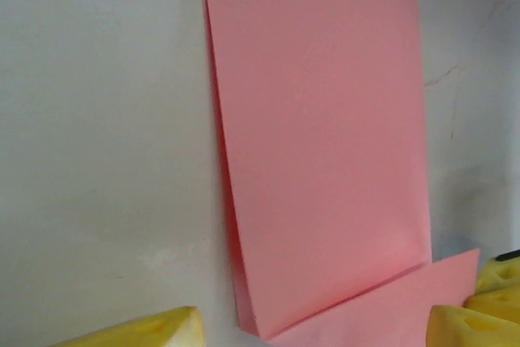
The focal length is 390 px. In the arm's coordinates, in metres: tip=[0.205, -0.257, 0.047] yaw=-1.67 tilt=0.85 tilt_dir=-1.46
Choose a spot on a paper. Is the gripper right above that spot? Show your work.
Paper: at (315, 57)
Spot straight below the gripper: (233, 280)
Offset right in the picture ≈ 0.035 m
Offset up in the picture ≈ 0.062 m
Picture right, in the arm's axes = (cos(yaw), sin(yaw)) = (cos(-1.67), sin(-1.67)) = (-0.099, -0.995)
Picture up, in the arm's axes = (-sin(yaw), cos(yaw)) = (0.995, -0.099)
Move = offset right × picture right + offset up × picture up = 0.035 × (-0.099, -0.995) + 0.062 × (0.995, -0.099) = (0.058, -0.041) m
Goal = tip + move = (0.205, -0.257) + (0.058, -0.041) = (0.263, -0.298) m
Distance to move = √(0.058² + (-0.041)²) = 0.071 m
Lined up (within 0.02 m)? 0.071 ≥ 0.02, so no
